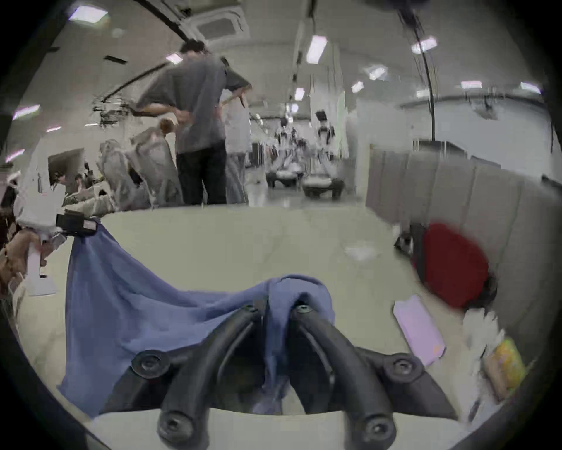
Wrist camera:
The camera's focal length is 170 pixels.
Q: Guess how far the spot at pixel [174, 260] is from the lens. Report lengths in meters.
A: 0.441m
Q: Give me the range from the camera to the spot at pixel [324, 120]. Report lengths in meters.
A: 2.414m
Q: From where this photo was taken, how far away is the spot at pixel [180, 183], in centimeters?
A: 91.9cm
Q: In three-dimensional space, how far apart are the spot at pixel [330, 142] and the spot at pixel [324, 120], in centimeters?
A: 41.2cm
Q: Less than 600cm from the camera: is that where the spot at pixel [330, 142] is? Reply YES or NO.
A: YES
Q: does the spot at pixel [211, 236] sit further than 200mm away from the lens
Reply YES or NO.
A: YES
